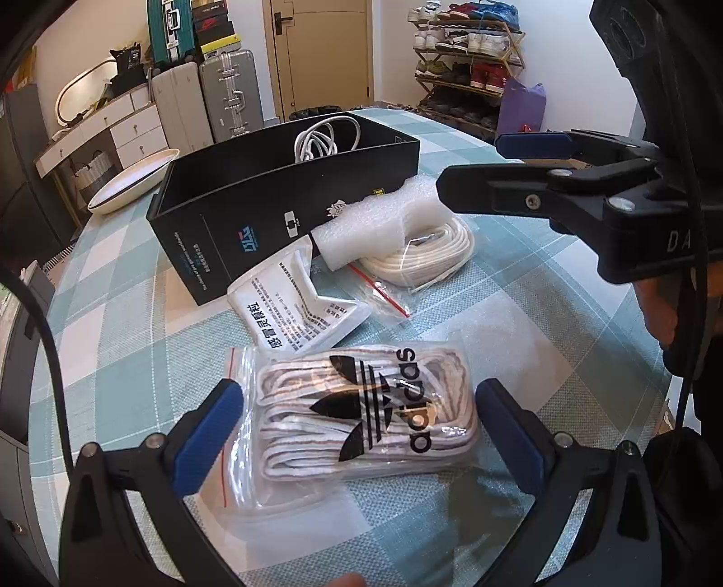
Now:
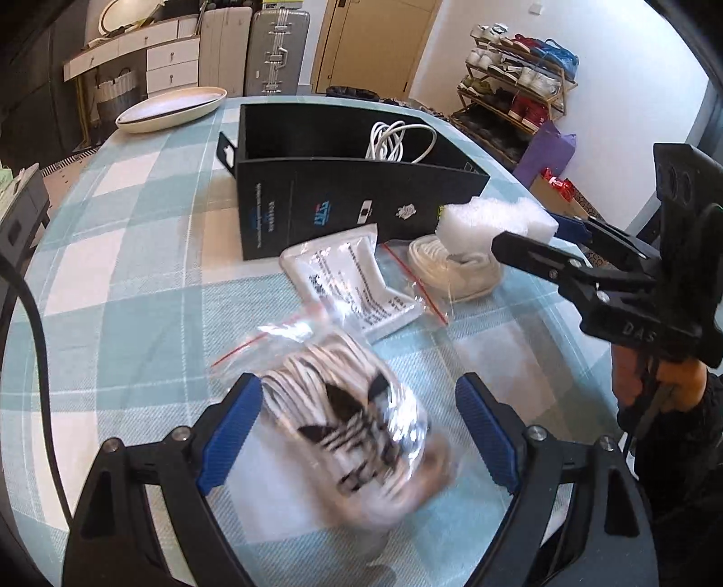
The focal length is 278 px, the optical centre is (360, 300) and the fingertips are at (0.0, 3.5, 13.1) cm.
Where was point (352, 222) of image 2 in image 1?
[284, 239]
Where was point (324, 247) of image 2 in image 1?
[260, 272]
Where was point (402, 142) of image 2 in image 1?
[335, 142]
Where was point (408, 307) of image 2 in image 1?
[350, 312]
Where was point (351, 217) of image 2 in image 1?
[282, 234]
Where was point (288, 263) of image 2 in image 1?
[231, 297]
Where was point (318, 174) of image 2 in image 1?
[225, 204]
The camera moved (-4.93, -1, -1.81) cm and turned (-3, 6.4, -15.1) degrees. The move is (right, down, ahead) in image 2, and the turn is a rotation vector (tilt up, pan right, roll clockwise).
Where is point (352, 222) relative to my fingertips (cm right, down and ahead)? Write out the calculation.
Match in image 1: (284, 239)
Lens distortion: small
With the camera's turn undone = (284, 239) rotated by (3, -6.4, 15.1) degrees = (270, 198)
Shift in x = 270 - 352 = -82 px
Pixels from centre = 270 - 360 = -90 px
Depth = (focal length * move right - pixels from centre * move ahead) / shift = (278 * (-4.93) - (-90) * (-1.81)) / (-82) = (-1370.54 - 162.9) / (-82) = -1533.44 / (-82) = 18.7 cm
Right of the camera: about -0.6 cm
Down from the camera: about -5.4 cm
Offset = (right, down, depth) - fingertips = (-0.6, -5.4, 18.7) - (0.0, 3.5, 13.1) = (-0.6, -8.9, 5.6) cm
Is that point where the fingertips would close? no
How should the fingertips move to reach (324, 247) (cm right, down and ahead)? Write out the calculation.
Match in image 1: (260, 272)
Lens distortion: small
With the camera's turn undone = (260, 272) rotated by (3, -6.4, 15.1) degrees = (236, 225)
Shift in x = 236 - 324 = -88 px
Pixels from centre = 236 - 360 = -124 px
Depth = (focal length * move right - pixels from centre * move ahead) / shift = (278 * (-4.93) - (-124) * (-1.81)) / (-88) = (-1370.54 - 224.44) / (-88) = -1594.98 / (-88) = 18.1 cm
Right of the camera = (x - centre x) * depth / focal length = (324 - 360) * 18.1 / 278 = -2.3 cm
Down from the camera = (y - centre y) * depth / focal length = (247 - 300) * 18.1 / 278 = -3.5 cm
Offset = (right, down, depth) - fingertips = (-2.3, -3.5, 18.1) - (0.0, 3.5, 13.1) = (-2.3, -7.0, 5.0) cm
Is that point where the fingertips would close? no
